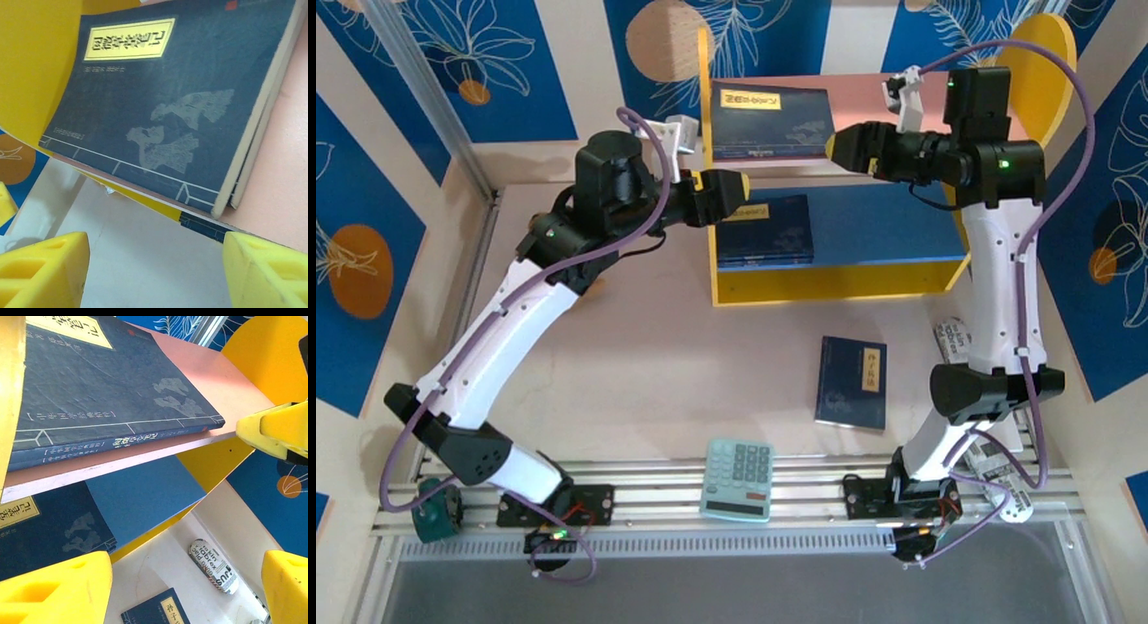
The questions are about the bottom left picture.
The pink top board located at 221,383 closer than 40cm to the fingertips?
yep

